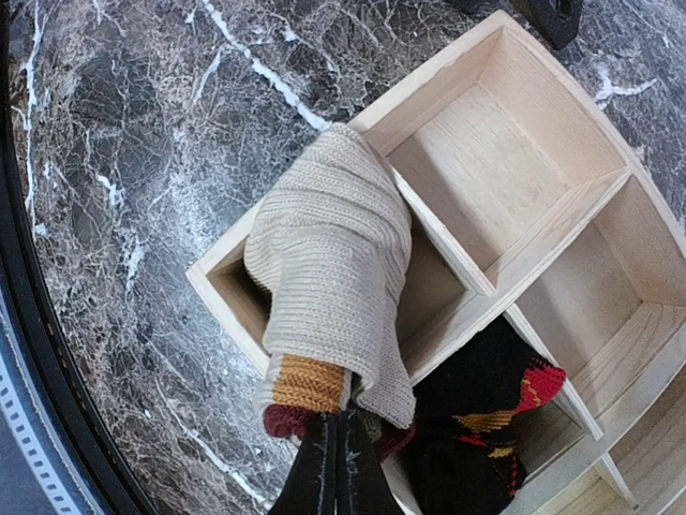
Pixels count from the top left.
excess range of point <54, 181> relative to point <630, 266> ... 2 inches
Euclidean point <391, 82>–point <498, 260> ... 4 inches
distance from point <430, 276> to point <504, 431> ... 3 inches
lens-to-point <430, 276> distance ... 7 inches
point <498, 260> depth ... 6 inches
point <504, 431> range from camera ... 5 inches
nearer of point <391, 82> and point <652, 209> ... point <652, 209>
